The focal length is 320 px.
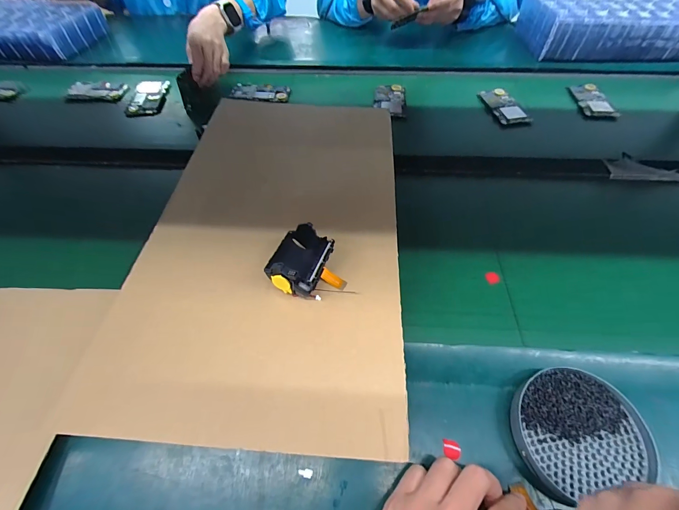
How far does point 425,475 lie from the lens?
266mm

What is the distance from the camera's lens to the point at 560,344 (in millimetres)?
354

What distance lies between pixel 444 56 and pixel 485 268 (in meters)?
0.665

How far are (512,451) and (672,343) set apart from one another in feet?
0.757

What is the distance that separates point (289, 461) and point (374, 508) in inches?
3.35

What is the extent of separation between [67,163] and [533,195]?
0.771 meters

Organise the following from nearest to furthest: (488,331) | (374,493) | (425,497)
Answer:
(425,497)
(374,493)
(488,331)

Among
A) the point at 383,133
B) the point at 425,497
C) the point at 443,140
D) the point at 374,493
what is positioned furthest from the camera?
the point at 443,140

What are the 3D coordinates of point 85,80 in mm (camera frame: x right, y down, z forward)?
(-527, -363, 658)

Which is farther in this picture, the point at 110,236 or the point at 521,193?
the point at 110,236

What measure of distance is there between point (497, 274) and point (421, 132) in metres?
0.326

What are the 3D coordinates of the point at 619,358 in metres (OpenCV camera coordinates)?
(0.302, 0.111, 0.341)

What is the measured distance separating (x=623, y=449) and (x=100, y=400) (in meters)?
0.502

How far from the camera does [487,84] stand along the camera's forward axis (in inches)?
26.72

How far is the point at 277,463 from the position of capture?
0.298 m

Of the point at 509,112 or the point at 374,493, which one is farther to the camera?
the point at 509,112

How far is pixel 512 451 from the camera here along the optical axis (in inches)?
11.69

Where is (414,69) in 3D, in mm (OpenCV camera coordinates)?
(164, -407, 697)

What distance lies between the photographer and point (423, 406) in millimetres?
320

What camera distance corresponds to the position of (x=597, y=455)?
287 millimetres

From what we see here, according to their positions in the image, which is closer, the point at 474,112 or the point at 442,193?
the point at 442,193

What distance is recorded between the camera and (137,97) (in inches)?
25.02

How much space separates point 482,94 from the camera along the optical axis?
0.656 metres
